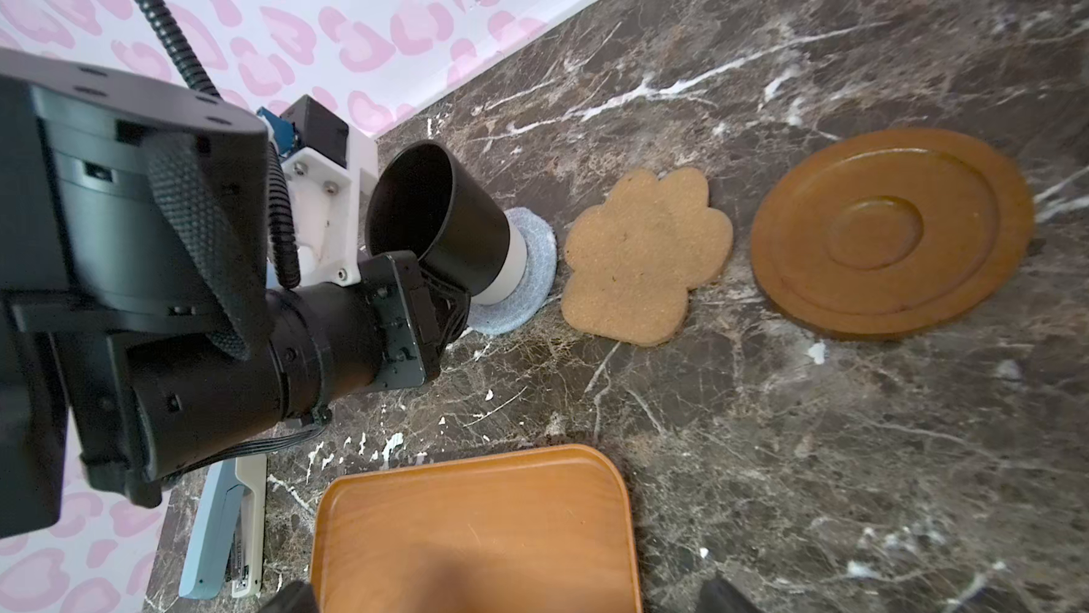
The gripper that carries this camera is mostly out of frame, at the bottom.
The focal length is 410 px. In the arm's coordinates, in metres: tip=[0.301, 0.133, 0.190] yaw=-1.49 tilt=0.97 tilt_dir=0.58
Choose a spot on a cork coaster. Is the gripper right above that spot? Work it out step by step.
Cork coaster: at (647, 242)
Going straight down, the gripper lands at: (679, 555)
Offset right in the picture ≈ 0.008 m (measured parallel to the ground, though from here the point appears left of the landing spot)
Offset up in the picture ≈ 0.189 m
Picture right, in the arm's axes = (cos(yaw), sin(yaw)) = (cos(-1.49), sin(-1.49)) = (0.081, -0.997)
Picture up, in the arm's axes = (-sin(yaw), cos(yaw)) = (0.997, 0.081)
Move = offset right * picture right + offset up * picture up = 0.008 * (0.081, -0.997) + 0.189 * (0.997, 0.081) = (0.189, 0.007) m
New position = tip + move = (0.301, 0.133) + (0.189, 0.007) = (0.490, 0.140) m
Distance to move = sqrt(0.189^2 + 0.007^2) = 0.189 m
Lined up (within 0.02 m)? 0.189 >= 0.02, so no
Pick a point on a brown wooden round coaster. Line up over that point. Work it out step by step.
Brown wooden round coaster: at (893, 230)
Going straight down, the gripper lands at: (679, 555)
Offset right in the picture ≈ 0.127 m
Offset up in the picture ≈ 0.149 m
Picture right, in the arm's axes = (cos(yaw), sin(yaw)) = (cos(-1.49), sin(-1.49)) = (0.081, -0.997)
Picture up, in the arm's axes = (-sin(yaw), cos(yaw)) = (0.997, 0.081)
Move = offset right * picture right + offset up * picture up = 0.127 * (0.081, -0.997) + 0.149 * (0.997, 0.081) = (0.159, -0.115) m
New position = tip + move = (0.301, 0.133) + (0.159, -0.115) = (0.460, 0.018) m
Distance to move = sqrt(0.159^2 + (-0.115)^2) = 0.196 m
Already lined up (within 0.02 m)? 0.196 >= 0.02, so no
